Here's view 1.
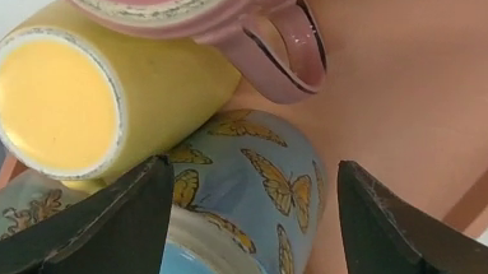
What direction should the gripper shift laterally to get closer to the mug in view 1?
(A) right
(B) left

B

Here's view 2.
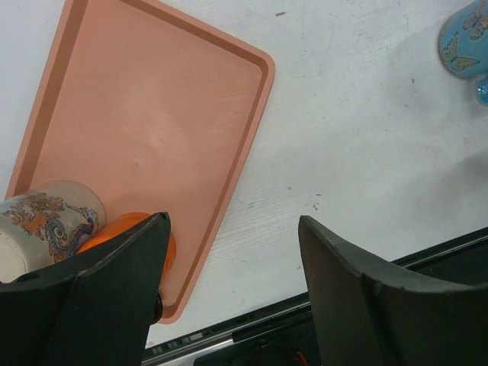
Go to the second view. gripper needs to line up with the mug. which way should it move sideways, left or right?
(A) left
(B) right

A

